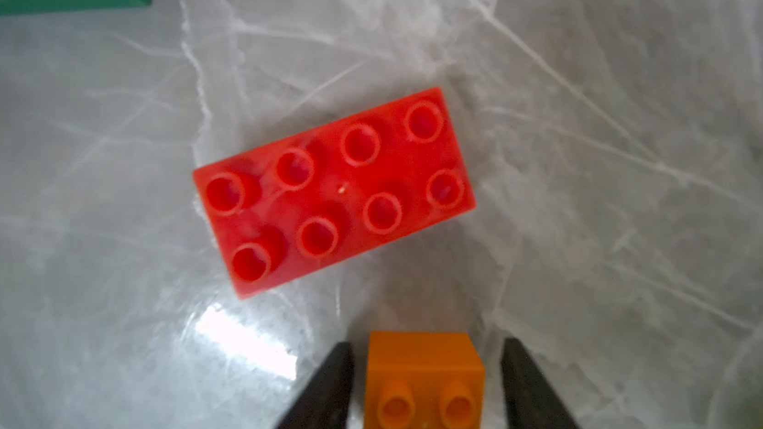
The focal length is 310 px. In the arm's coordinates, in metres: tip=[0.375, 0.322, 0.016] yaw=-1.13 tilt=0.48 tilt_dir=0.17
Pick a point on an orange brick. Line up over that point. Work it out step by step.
Orange brick: at (425, 396)
Spot straight below the gripper: (421, 360)
Error right in the image ~ -0.001 m
Error up in the image ~ 0.000 m
Image right, in the arm's axes = (cos(yaw), sin(yaw)) = (cos(-1.13), sin(-1.13)) = (0.427, -0.904)
Image up, in the arm's axes = (-sin(yaw), cos(yaw)) = (0.904, 0.427)
Move = error right * image right + error up * image up = -0.001 * (0.427, -0.904) + 0.000 * (0.904, 0.427) = (0.000, 0.001) m
New position = tip + move = (0.375, 0.322) + (0.000, 0.001) = (0.375, 0.323) m
Distance to move = sqrt(0.000**2 + 0.001**2) = 0.001 m
Lined up before the move (within 0.02 m)? 0.001 < 0.02, so yes
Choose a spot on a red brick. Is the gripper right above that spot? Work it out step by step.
Red brick: at (334, 191)
Spot straight below the gripper: (421, 360)
Error right in the image ~ -0.024 m
Error up in the image ~ 0.049 m
Image right, in the arm's axes = (cos(yaw), sin(yaw)) = (cos(-1.13), sin(-1.13)) = (0.427, -0.904)
Image up, in the arm's axes = (-sin(yaw), cos(yaw)) = (0.904, 0.427)
Move = error right * image right + error up * image up = -0.024 * (0.427, -0.904) + 0.049 * (0.904, 0.427) = (0.034, 0.043) m
New position = tip + move = (0.375, 0.322) + (0.034, 0.043) = (0.409, 0.365) m
Distance to move = sqrt(0.034**2 + 0.043**2) = 0.055 m
Lined up (within 0.02 m)? 0.055 >= 0.02, so no
